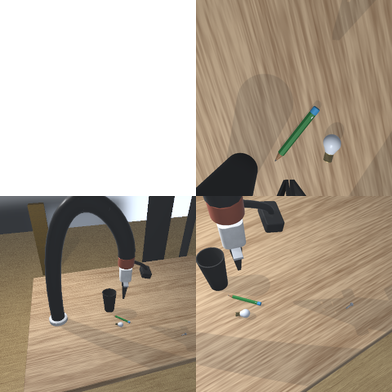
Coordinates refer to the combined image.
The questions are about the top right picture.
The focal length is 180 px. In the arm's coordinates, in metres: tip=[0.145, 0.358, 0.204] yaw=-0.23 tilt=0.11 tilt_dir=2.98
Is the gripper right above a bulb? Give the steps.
Bulb: at (331, 147)
Going straight down, the gripper lands at: (292, 130)
Error right in the image ~ 0.049 m
Error up in the image ~ -0.013 m
Image right, in the arm's axes = (cos(yaw), sin(yaw)) = (cos(-0.23), sin(-0.23)) = (0.974, -0.228)
Image up, in the arm's axes = (-sin(yaw), cos(yaw)) = (0.228, 0.974)
Move = error right * image right + error up * image up = 0.049 * (0.974, -0.228) + (-0.013) * (0.228, 0.974) = (0.045, -0.024) m
Goal = tip + move = (0.145, 0.358) + (0.045, -0.024) = (0.190, 0.334) m
Length of the move = sqrt(0.045**2 + (-0.024)**2) = 0.051 m
Lined up (within 0.02 m)? 0.051 >= 0.02, so no
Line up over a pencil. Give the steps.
Pencil: at (297, 132)
Going straight down, the gripper lands at: (292, 130)
Error right in the image ~ 0.007 m
Error up in the image ~ 0.000 m
Image right, in the arm's axes = (cos(yaw), sin(yaw)) = (cos(-0.23), sin(-0.23)) = (0.974, -0.228)
Image up, in the arm's axes = (-sin(yaw), cos(yaw)) = (0.228, 0.974)
Move = error right * image right + error up * image up = 0.007 * (0.974, -0.228) + 0.000 * (0.228, 0.974) = (0.007, -0.002) m
Goal = tip + move = (0.145, 0.358) + (0.007, -0.002) = (0.152, 0.356) m
Length of the move = sqrt(0.007**2 + (-0.002)**2) = 0.007 m
Lined up to begin with (within 0.02 m)? 0.007 < 0.02, so yes
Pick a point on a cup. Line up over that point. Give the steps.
Cup: at (224, 188)
Going straight down, the gripper lands at: (292, 130)
Error right in the image ~ -0.065 m
Error up in the image ~ -0.032 m
Image right, in the arm's axes = (cos(yaw), sin(yaw)) = (cos(-0.23), sin(-0.23)) = (0.974, -0.228)
Image up, in the arm's axes = (-sin(yaw), cos(yaw)) = (0.228, 0.974)
Move = error right * image right + error up * image up = -0.065 * (0.974, -0.228) + (-0.032) * (0.228, 0.974) = (-0.071, -0.016) m
Goal = tip + move = (0.145, 0.358) + (-0.071, -0.016) = (0.074, 0.342) m
Length of the move = sqrt((-0.071)**2 + (-0.016)**2) = 0.073 m
Lined up to begin with (within 0.02 m)? 0.073 >= 0.02, so no
